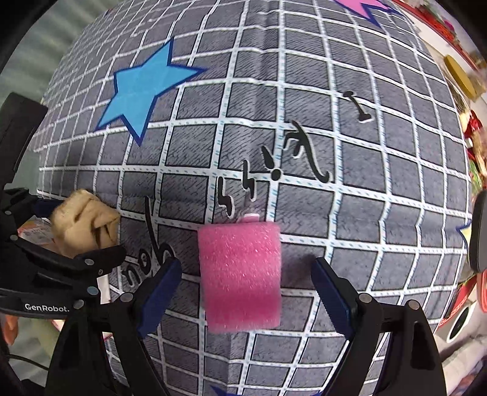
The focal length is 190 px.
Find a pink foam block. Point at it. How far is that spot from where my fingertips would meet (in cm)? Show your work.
Where the fingertips would meet: at (247, 259), depth ≈ 12.9 cm
Pink foam block: at (240, 274), depth ≈ 10.6 cm
Ahead = object depth − fingertip depth = 10.6 − 12.9 = -2.3 cm
Right of the fingertips ≈ -0.4 cm
Down from the fingertips ≈ 0.3 cm
Total distance = √(ahead² + right² + down²) = √((-2.3)² + (-0.4)² + 0.3²) = 2.4 cm
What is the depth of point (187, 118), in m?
0.129
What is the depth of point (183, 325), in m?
0.130
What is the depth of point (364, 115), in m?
0.112
